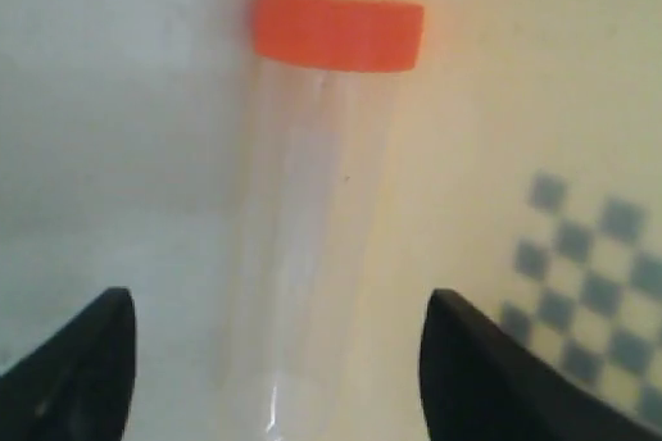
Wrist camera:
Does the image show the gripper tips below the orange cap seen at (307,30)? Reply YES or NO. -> YES
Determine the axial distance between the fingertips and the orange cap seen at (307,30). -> about 2.3 centimetres
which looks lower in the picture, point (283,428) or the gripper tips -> point (283,428)
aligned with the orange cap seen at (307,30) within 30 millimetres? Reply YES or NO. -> NO
